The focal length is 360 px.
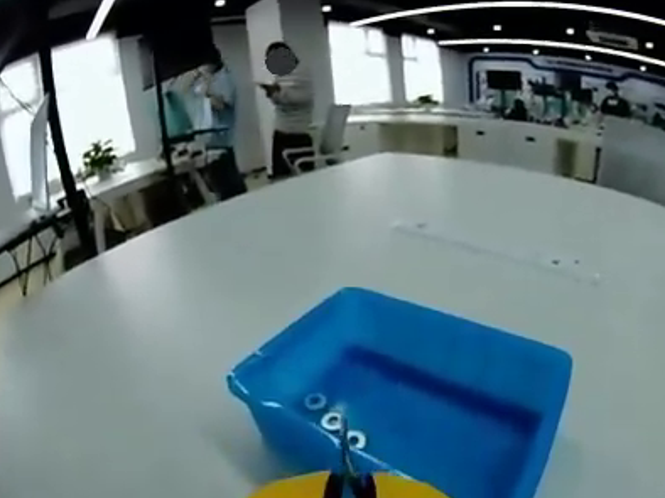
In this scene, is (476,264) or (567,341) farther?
(476,264)

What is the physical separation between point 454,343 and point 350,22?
528.9 cm

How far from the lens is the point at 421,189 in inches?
27.63

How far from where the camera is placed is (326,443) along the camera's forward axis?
0.151m

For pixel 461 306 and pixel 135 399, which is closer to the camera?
pixel 135 399

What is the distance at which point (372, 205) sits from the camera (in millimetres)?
631

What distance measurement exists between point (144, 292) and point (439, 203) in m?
0.495

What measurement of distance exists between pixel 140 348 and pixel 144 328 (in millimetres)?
37

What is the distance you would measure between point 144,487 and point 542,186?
33.77 inches

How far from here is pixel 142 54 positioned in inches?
64.32

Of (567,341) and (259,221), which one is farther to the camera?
(259,221)

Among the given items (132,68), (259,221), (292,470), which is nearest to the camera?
(292,470)

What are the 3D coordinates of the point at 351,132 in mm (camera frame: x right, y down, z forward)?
(158, -1005, 2960)

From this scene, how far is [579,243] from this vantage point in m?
0.423

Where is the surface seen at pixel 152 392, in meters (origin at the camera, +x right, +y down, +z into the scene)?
(-0.151, 0.113, 0.252)

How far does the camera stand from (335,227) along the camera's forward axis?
1.794 ft

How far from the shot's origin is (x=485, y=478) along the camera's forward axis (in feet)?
0.512

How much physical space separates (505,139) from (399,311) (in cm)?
235.3

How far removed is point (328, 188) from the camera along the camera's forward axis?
77.7 cm

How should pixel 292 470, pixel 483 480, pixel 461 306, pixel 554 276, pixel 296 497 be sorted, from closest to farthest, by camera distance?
pixel 296 497
pixel 483 480
pixel 292 470
pixel 461 306
pixel 554 276

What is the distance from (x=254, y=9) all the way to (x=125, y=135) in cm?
204.5

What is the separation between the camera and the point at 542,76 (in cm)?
457.8

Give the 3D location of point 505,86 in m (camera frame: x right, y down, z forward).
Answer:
(2.125, -2.126, 3.826)
